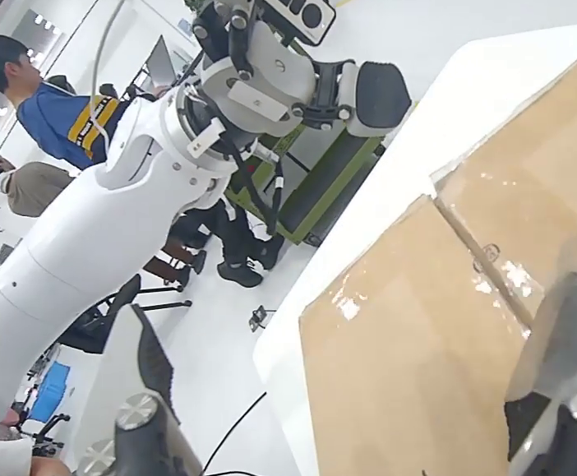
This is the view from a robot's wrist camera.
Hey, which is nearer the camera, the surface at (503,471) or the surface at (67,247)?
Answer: surface at (503,471)
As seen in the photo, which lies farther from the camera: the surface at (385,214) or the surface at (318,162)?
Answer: surface at (318,162)
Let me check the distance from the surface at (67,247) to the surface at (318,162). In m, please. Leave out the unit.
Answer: 1.63
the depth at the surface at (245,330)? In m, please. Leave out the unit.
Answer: 2.07
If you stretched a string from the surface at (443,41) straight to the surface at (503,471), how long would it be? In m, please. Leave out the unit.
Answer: 2.44
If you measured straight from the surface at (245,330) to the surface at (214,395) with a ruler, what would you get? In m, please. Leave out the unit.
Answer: 0.35
